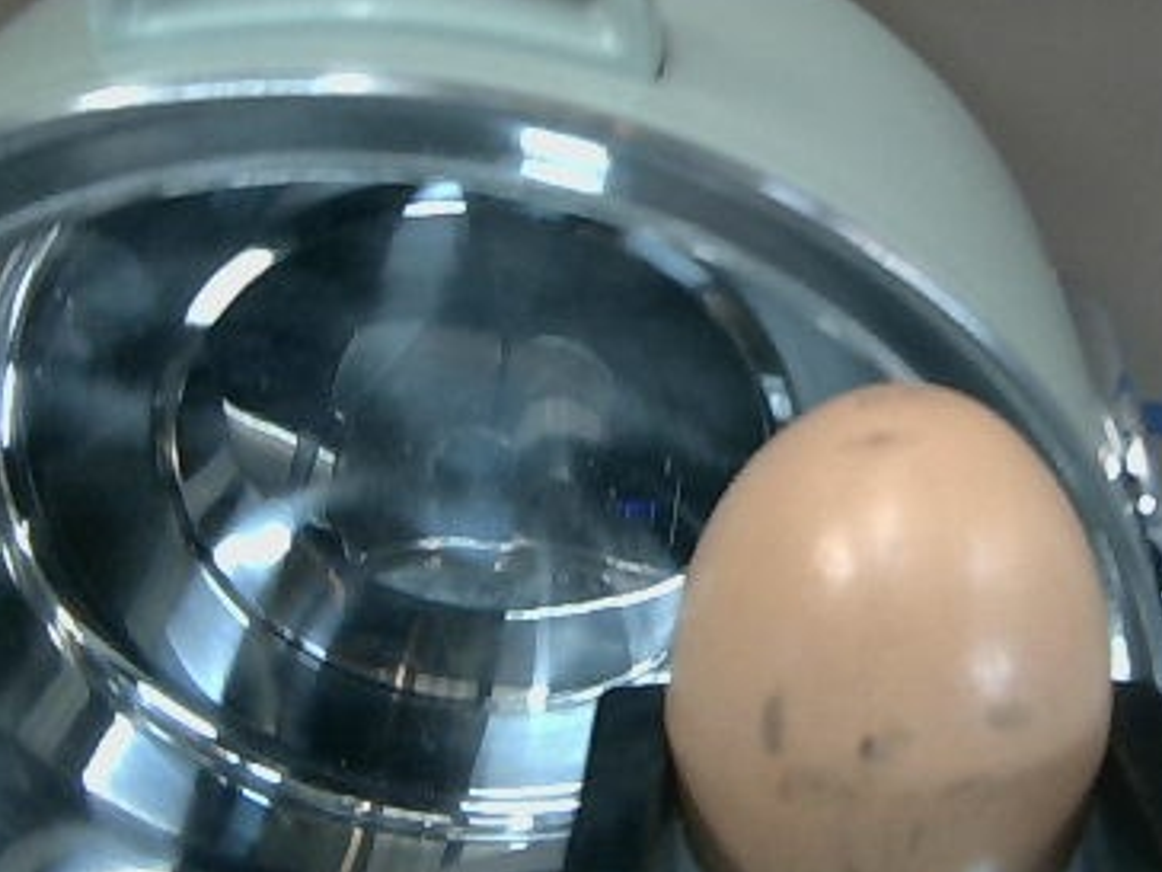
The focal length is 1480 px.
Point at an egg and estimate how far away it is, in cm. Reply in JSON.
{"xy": [889, 697], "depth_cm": 13.1}
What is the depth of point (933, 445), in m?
0.14
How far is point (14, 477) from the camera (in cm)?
28.0
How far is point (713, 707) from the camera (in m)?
0.14
